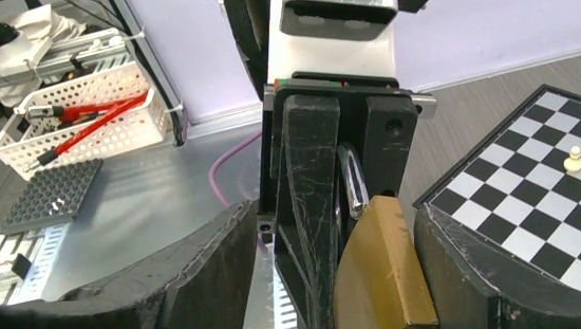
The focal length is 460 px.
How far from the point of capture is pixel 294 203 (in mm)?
194

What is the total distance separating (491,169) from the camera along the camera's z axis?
1.901 feet

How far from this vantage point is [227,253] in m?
0.115

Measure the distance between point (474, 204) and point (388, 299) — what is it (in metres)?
0.474

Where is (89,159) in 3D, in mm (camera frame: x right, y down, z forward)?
(-357, -10, 865)

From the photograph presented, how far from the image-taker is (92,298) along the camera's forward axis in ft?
0.244

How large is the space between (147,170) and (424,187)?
1.562 feet

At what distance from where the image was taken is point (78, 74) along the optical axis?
1.222m

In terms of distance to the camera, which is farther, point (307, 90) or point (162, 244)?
point (162, 244)

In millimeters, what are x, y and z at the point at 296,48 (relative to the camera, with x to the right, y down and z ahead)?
(3, -50, 196)

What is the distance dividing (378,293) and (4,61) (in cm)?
138.0

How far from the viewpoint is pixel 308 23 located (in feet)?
0.590

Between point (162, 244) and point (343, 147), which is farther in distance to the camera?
point (162, 244)

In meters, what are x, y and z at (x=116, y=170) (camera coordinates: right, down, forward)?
(-0.303, 0.011, 0.846)

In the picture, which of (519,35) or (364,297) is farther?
(519,35)

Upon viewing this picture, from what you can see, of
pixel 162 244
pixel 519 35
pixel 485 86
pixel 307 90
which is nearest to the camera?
pixel 307 90

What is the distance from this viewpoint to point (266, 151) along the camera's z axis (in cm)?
22.2

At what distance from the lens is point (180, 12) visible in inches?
29.47

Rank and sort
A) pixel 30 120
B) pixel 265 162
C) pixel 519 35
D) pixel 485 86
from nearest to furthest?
pixel 265 162, pixel 485 86, pixel 519 35, pixel 30 120

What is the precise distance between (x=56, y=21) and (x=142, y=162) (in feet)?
2.662

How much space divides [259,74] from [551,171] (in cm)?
43.0

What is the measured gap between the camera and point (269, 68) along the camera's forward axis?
200 millimetres

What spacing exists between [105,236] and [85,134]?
166 mm
